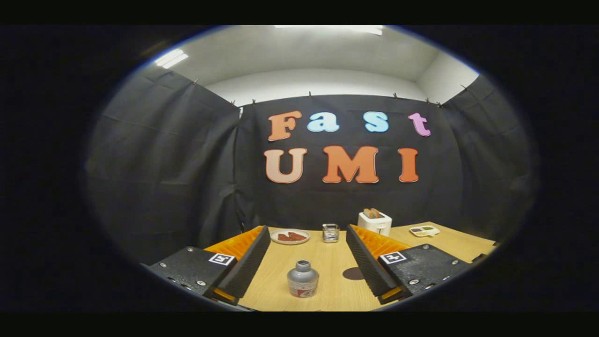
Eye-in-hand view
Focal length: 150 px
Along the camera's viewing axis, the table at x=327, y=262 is fifty-one centimetres out.
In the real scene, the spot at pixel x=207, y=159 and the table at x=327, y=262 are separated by one hundred thirteen centimetres, point to point.
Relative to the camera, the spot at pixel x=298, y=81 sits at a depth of one hundred forty-two centimetres.
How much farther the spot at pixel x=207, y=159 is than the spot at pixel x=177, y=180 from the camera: twenty-six centimetres.
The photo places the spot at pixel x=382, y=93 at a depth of one hundred twenty-four centimetres.
